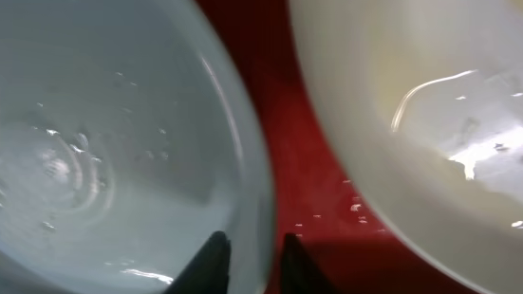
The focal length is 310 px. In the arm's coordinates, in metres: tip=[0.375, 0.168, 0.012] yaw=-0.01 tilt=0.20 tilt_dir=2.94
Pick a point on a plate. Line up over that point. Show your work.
Plate: pixel (76, 136)
Where the gripper would land: (261, 216)
Error right in the image ≈ -0.070 m
Error up in the image ≈ 0.024 m
Image right, in the arm's axes = (cos(yaw), sin(yaw)) = (cos(-0.01), sin(-0.01)) = (1.000, -0.010)
Image up, in the arm's axes = (-sin(yaw), cos(yaw)) = (0.010, 1.000)
Move = error right · image right + error up · image up = -0.070 · (1.000, -0.010) + 0.024 · (0.010, 1.000) = (-0.070, 0.025) m
New position = tip + move = (0.375, 0.168) + (-0.070, 0.025) = (0.305, 0.193) m
Length of the move = √((-0.070)² + 0.025²) = 0.074 m
Lined up already (within 0.02 m)? 0.074 ≥ 0.02, so no
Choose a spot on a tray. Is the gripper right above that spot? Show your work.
Tray: pixel (303, 155)
Where the gripper would land: (261, 216)
Error right in the image ≈ 0.014 m
Error up in the image ≈ 0.025 m
Image right, in the arm's axes = (cos(yaw), sin(yaw)) = (cos(-0.01), sin(-0.01)) = (1.000, -0.010)
Image up, in the arm's axes = (-sin(yaw), cos(yaw)) = (0.010, 1.000)
Move = error right · image right + error up · image up = 0.014 · (1.000, -0.010) + 0.025 · (0.010, 1.000) = (0.014, 0.025) m
New position = tip + move = (0.375, 0.168) + (0.014, 0.025) = (0.389, 0.193) m
Length of the move = √(0.014² + 0.025²) = 0.029 m
Lined up (within 0.02 m)? 0.029 ≥ 0.02, so no
